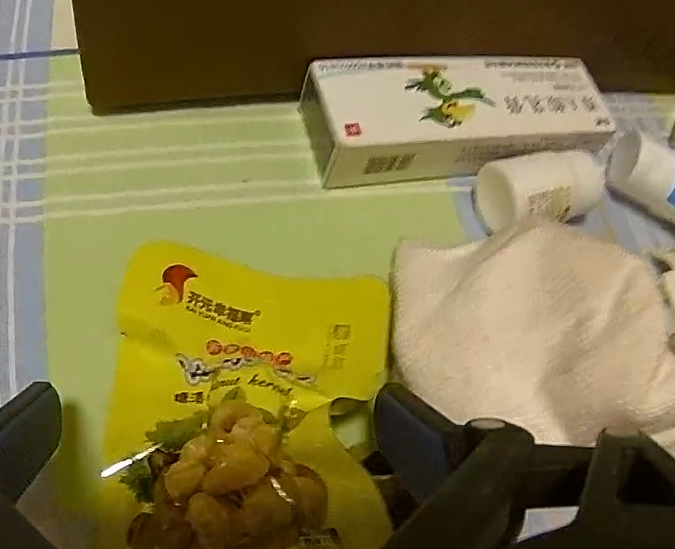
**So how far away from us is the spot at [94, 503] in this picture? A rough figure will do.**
About 157 mm.

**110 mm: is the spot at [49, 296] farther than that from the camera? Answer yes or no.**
Yes.

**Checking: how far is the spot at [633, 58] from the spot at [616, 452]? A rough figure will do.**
About 233 mm.

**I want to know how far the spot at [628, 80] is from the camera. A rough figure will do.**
About 276 mm.

